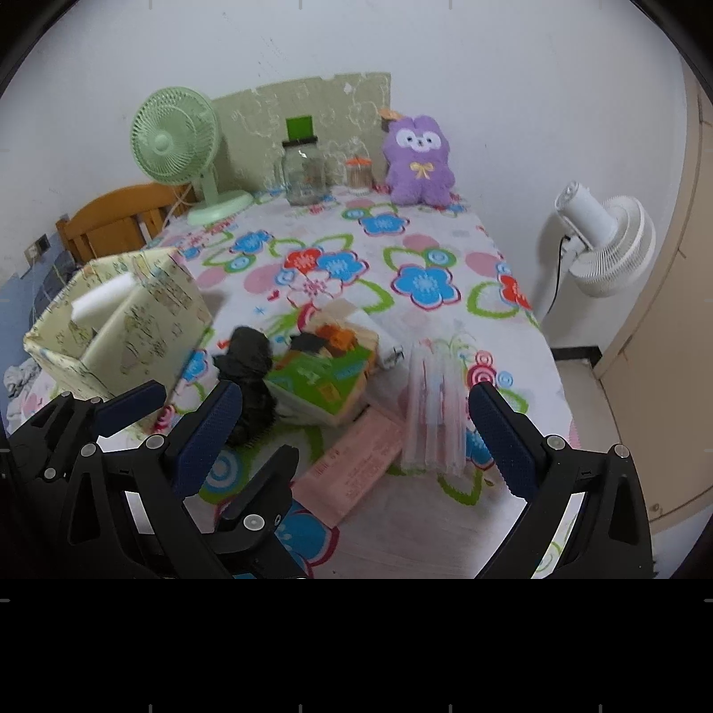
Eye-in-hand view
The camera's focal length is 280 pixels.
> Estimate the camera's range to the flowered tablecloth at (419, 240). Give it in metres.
0.396 m
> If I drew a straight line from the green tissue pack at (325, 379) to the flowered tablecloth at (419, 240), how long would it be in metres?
0.292 m
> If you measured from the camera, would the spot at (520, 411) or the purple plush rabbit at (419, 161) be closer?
the spot at (520, 411)
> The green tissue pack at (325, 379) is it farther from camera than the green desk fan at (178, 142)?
no
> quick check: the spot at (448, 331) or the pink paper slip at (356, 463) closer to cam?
the pink paper slip at (356, 463)
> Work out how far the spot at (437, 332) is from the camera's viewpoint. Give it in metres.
0.256 m
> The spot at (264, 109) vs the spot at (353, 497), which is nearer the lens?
the spot at (353, 497)
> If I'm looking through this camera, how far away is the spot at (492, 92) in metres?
0.430 m
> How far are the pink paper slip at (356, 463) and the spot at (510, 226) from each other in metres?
0.724 m
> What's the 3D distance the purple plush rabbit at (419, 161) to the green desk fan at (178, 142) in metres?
0.465 m
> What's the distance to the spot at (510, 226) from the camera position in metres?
0.647 m
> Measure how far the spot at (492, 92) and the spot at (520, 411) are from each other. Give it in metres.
0.656 m
